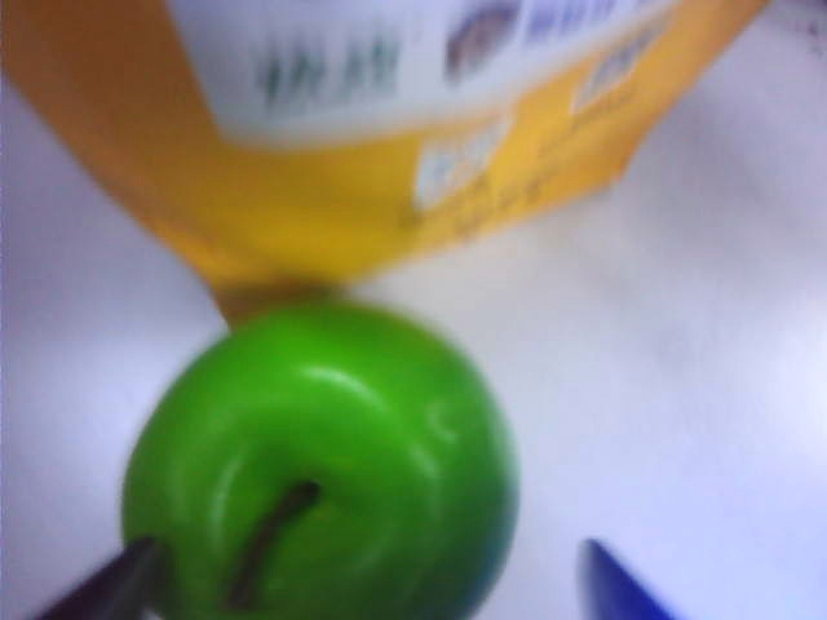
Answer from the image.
Tell me how far the end effector's fingertips are from the green apple at pixel 323,460.

16 mm

